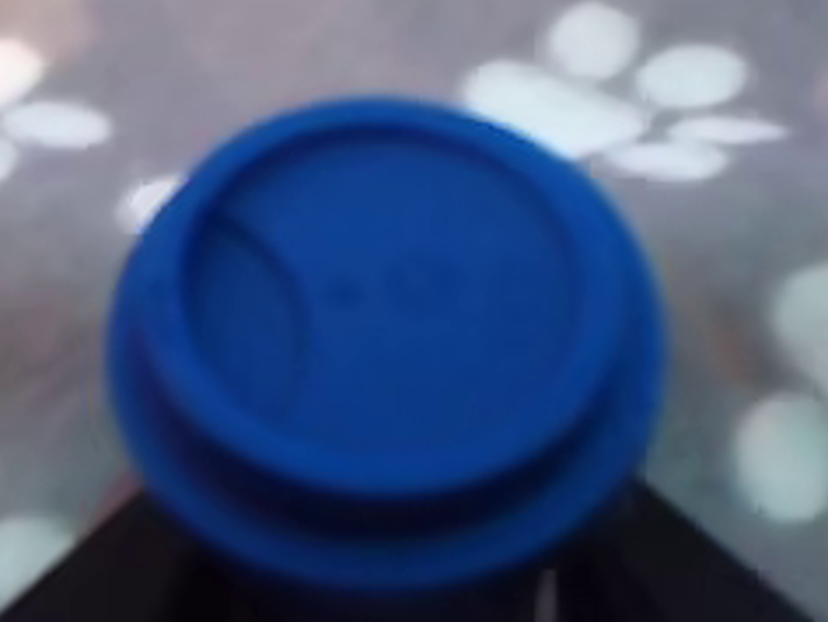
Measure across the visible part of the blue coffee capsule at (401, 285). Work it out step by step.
True span ~ 3.3 cm
Opposite edges: (324, 596), (445, 111)
Span in the image = sqrt((445 - 324)**2 + (596 - 111)**2) = 500 px
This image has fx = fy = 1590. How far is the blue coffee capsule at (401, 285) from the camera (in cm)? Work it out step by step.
Depth = focal length * true span / span in the image = 1590 * 3.3 / 500 = 10.5 cm
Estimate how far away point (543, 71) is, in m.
0.168
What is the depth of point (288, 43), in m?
0.169
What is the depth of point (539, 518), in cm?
9.5
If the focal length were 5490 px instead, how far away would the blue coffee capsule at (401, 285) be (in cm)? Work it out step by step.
Depth = focal length * true span / span in the image = 5490 * 3.3 / 500 = 36.2 cm
